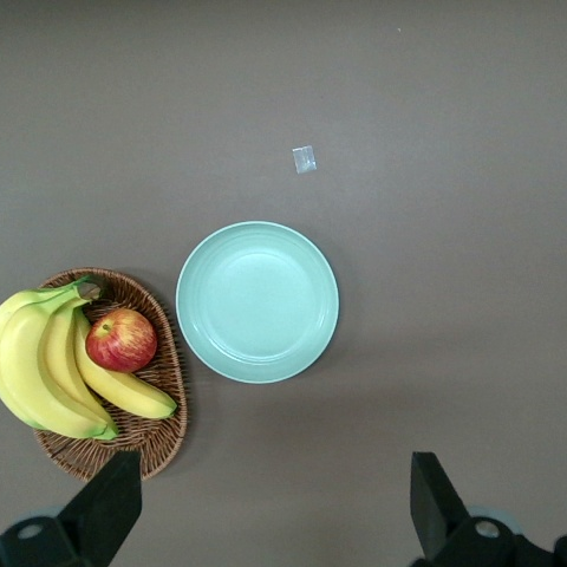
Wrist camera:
**Question:** The pale mint-green plate near column 256, row 288 — how much sideways and how much up or down to line up?
**Answer:** 2.0 inches left and 1.0 inches up

**Question:** How far off are the gripper fingertips from the red-yellow apple near column 122, row 341?
**Answer:** 15.9 inches

**Question:** What is the remaining forward travel for the fingers to reach the pale mint-green plate near column 256, row 288?
**Answer:** 16.0 inches

